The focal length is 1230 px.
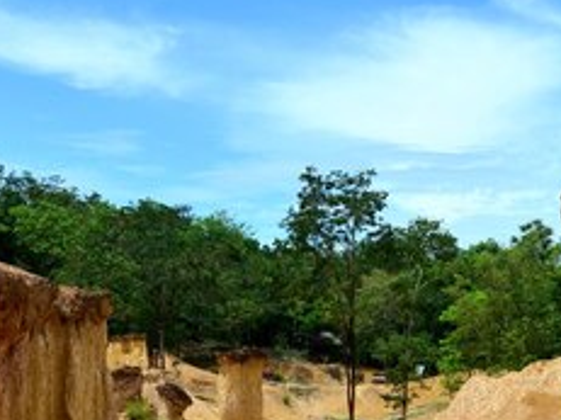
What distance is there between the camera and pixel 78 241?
1908 inches

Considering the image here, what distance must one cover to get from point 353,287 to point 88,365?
19964mm

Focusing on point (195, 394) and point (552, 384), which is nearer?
point (552, 384)

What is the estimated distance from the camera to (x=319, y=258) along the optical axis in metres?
38.1

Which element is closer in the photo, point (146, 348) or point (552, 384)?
point (552, 384)

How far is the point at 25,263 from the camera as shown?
5424 cm

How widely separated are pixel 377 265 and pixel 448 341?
4.98m

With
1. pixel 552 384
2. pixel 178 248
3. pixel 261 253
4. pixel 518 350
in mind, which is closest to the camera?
pixel 552 384

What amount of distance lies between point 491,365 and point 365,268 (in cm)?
522

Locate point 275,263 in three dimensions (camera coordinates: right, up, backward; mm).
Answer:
(-202, -2510, -57896)

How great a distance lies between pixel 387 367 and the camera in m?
50.7

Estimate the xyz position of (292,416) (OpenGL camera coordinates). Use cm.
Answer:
(44, -715, -4274)

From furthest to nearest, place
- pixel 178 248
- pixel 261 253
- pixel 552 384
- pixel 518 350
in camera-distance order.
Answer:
pixel 261 253, pixel 178 248, pixel 518 350, pixel 552 384

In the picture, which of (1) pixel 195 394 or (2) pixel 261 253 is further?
(2) pixel 261 253

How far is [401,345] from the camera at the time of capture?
41.0 m

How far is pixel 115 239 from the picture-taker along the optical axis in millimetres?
49688

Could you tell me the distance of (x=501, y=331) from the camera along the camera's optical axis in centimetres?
3992

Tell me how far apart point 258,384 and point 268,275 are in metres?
24.6

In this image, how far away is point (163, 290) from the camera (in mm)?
49423

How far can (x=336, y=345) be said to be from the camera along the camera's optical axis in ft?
191

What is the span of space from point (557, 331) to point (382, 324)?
6.74m

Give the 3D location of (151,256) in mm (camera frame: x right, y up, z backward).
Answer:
(-5086, -1837, -49512)

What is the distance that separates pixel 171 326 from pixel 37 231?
7029mm
